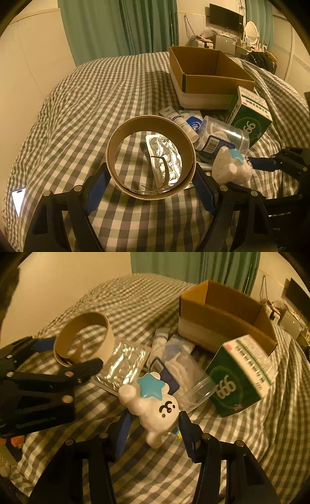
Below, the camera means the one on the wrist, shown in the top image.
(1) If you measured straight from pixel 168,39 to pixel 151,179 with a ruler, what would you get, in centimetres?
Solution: 235.4 cm
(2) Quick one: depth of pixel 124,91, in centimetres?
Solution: 33.6 cm
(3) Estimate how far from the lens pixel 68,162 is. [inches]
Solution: 5.2 in
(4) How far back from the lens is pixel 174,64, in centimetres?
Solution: 26.1 cm
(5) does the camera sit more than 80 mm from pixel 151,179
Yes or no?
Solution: Yes
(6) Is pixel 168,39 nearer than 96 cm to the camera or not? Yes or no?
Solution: No
